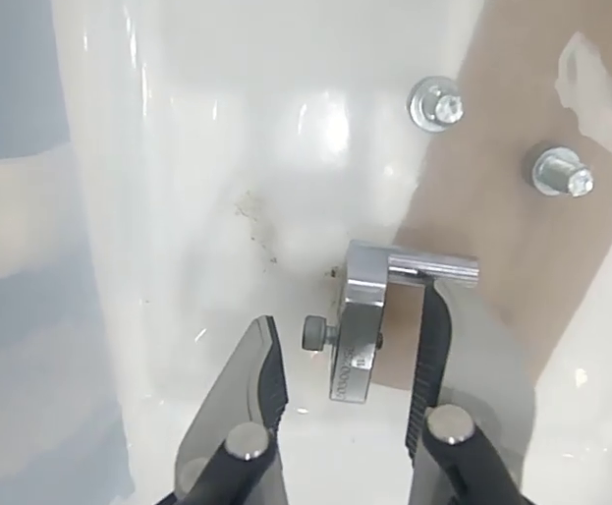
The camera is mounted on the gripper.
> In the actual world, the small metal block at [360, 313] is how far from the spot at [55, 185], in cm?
8.9 cm.
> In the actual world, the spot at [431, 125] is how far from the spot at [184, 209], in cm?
7.0 cm.
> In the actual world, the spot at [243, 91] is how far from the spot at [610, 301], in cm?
12.4 cm.
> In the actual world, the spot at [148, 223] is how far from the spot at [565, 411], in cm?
15.2 cm.
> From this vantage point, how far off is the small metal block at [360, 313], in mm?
126 mm.
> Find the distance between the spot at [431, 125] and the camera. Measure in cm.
12.4 cm.
